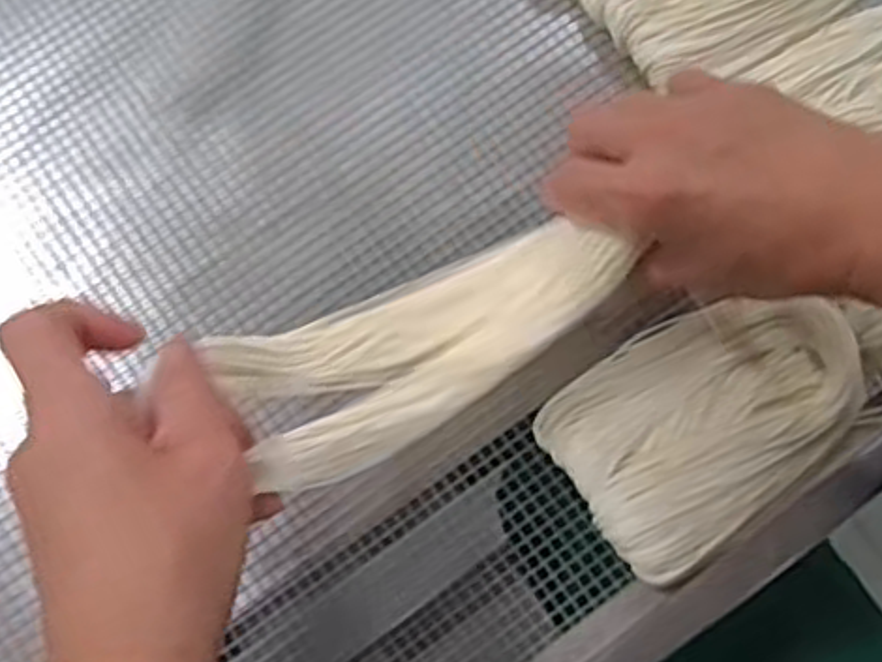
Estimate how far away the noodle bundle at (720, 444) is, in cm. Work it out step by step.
Edge pixels: (589, 509), (848, 319)
Real size ~ 13.9 cm
Size in the image = sqrt((848 - 589)**2 + (509 - 319)**2) = 321 px
Focal length ~ 1110 px
Distance from the camera = focal length * real size / size in the image = 1110 * 13.9 / 321 = 48.1 cm
